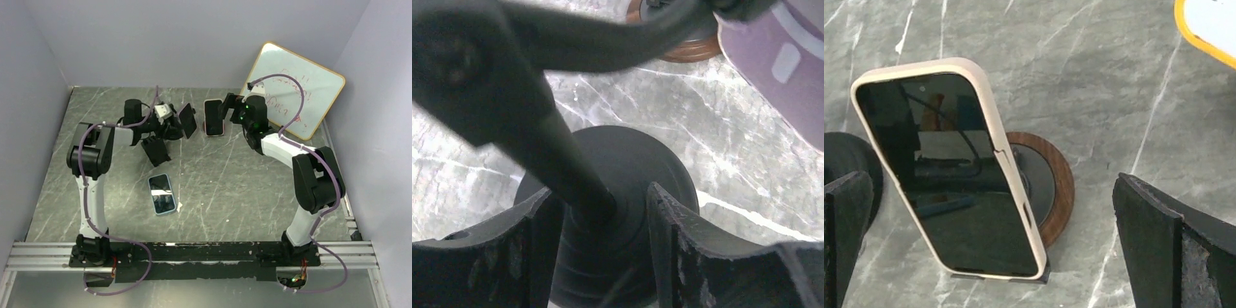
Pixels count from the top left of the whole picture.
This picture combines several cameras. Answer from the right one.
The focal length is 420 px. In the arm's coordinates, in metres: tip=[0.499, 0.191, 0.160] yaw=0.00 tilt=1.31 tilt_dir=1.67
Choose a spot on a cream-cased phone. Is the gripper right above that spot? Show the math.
Cream-cased phone: pixel (951, 169)
Spot straight below the gripper: (1077, 249)
Error right in the picture: about -0.049 m
Error up in the picture: about 0.031 m
Picture right, in the arm's axes = (cos(yaw), sin(yaw)) = (cos(0.00), sin(0.00)) = (1.000, 0.000)
Picture up, in the arm's axes = (-sin(yaw), cos(yaw)) = (0.000, 1.000)
Move = error right * picture right + error up * picture up = -0.049 * (1.000, 0.000) + 0.031 * (0.000, 1.000) = (-0.049, 0.031) m
Goal = tip + move = (0.499, 0.191) + (-0.049, 0.031) = (0.450, 0.222) m
Length of the move = sqrt((-0.049)^2 + 0.031^2) = 0.058 m
Lined up (within 0.02 m)? 0.058 >= 0.02, so no
